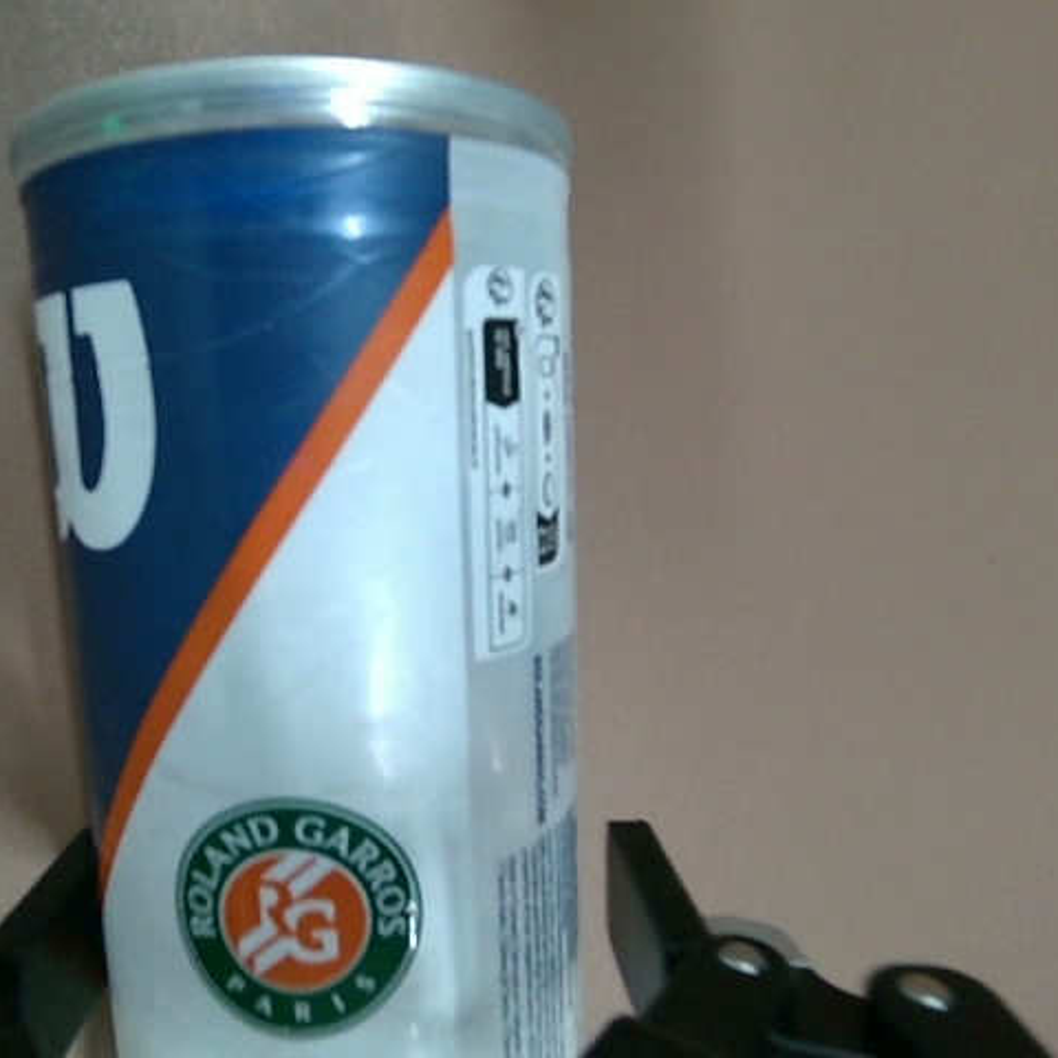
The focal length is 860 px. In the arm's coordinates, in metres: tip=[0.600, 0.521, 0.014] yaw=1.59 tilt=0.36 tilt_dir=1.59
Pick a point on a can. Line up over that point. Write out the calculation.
Can: pixel (303, 258)
Where the gripper would land: (368, 842)
Gap right in the image ≈ -0.022 m
Gap up in the image ≈ 0.097 m
Image right, in the arm's axes = (cos(yaw), sin(yaw)) = (cos(1.59), sin(1.59)) = (-0.019, 1.000)
Image up, in the arm's axes = (-sin(yaw), cos(yaw)) = (-1.000, -0.019)
Move = gap right * image right + gap up * image up = -0.022 * (-0.019, 1.000) + 0.097 * (-1.000, -0.019) = (-0.097, -0.024) m
Goal = tip + move = (0.600, 0.521) + (-0.097, -0.024) = (0.503, 0.497) m
Length of the move = sqrt((-0.097)^2 + (-0.024)^2) = 0.100 m
Lined up already (within 0.02 m)? 0.100 >= 0.02, so no
